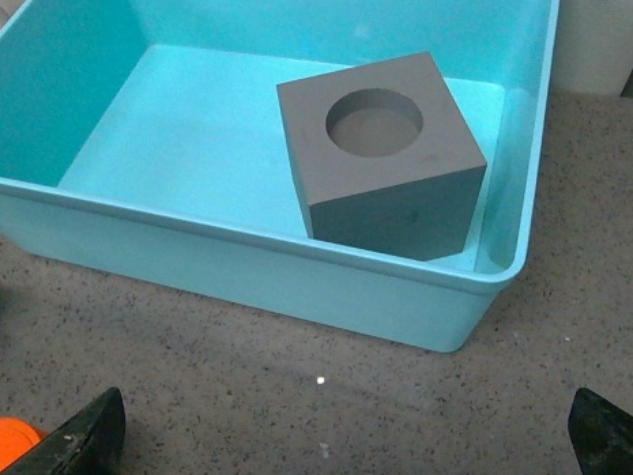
Please report the distance between the lens and the box at (110, 131).
a) 38.5 inches
b) 58.8 inches
c) 16.5 inches
d) 25.2 inches
=> c
Figure out whether the box at (110, 131) lies left or right of the hand.
a) left
b) right
=> a
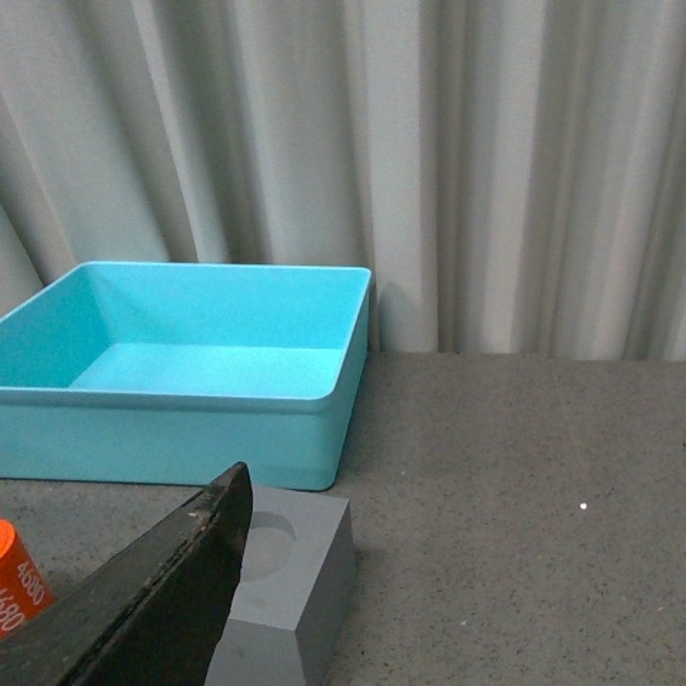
Please report the distance between the lens and the orange cylinder at (7, 592).
a) 6.4 inches
b) 23.3 inches
c) 3.3 inches
d) 12.2 inches
=> d
Figure out whether the orange cylinder at (7, 592) lies left or right of the hand.
a) left
b) right
=> a
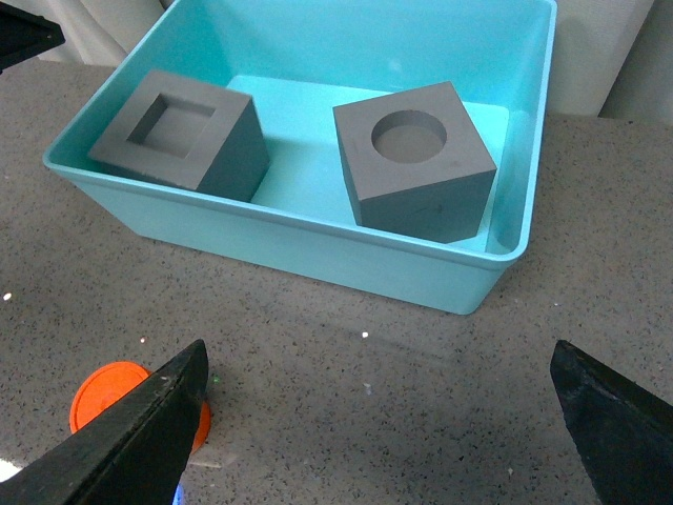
Please report the distance between the lens and the box at (309, 57).
a) 29.9 inches
b) 54.1 inches
c) 9.2 inches
d) 16.6 inches
=> d
Figure out whether the cube at (187, 134) lies left or right of the hand.
a) left
b) right
=> a
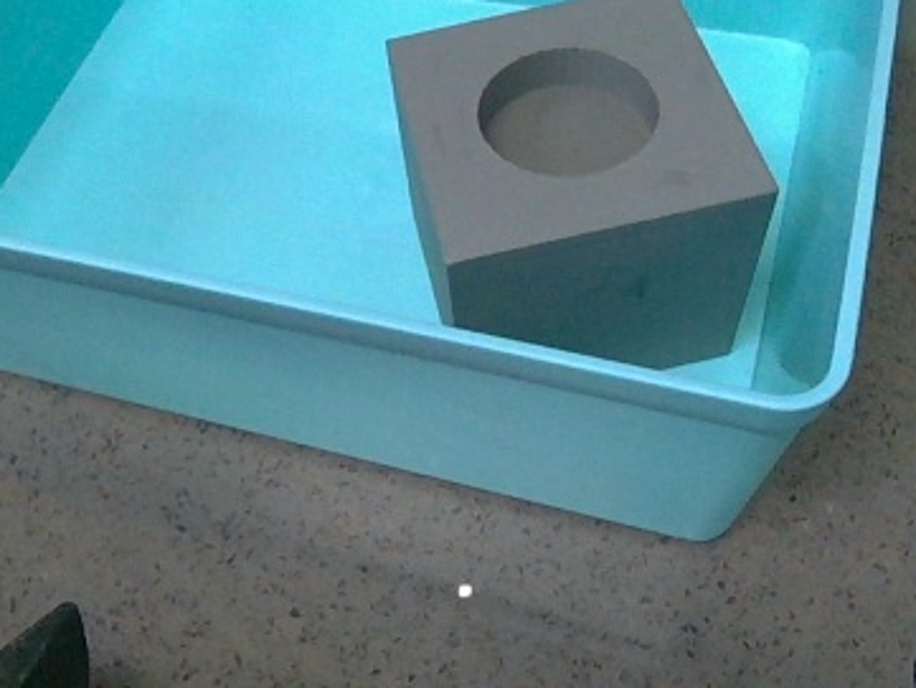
Please report the distance between the lens and the box at (79, 128).
a) 38.5 inches
b) 10.8 inches
c) 25.2 inches
d) 16.5 inches
=> d
Figure out whether the box at (79, 128) lies left or right of the hand.
a) left
b) right
=> a
